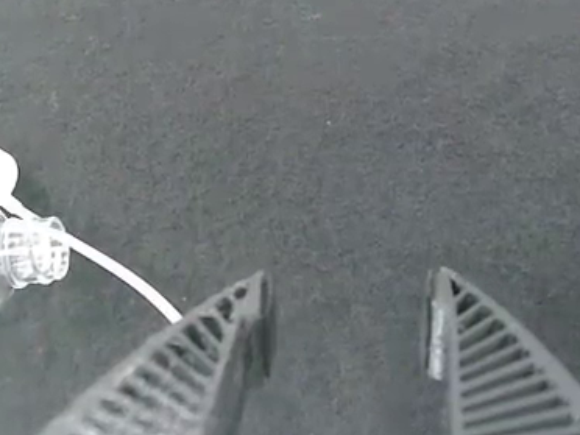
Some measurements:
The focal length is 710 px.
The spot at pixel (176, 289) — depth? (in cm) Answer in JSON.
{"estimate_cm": 21.3}
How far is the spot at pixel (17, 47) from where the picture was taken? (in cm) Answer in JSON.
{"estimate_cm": 27.9}
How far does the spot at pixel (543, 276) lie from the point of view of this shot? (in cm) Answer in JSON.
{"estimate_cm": 20.1}
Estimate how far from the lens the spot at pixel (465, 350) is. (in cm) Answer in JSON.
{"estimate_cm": 11.6}
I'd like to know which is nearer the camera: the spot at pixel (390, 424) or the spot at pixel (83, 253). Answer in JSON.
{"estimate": "spot at pixel (390, 424)"}
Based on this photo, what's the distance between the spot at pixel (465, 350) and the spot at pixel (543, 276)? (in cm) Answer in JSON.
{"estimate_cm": 9.6}
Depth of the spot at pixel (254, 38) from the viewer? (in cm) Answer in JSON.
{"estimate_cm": 26.7}
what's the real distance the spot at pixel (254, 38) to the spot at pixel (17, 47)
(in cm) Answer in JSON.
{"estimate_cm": 9.4}
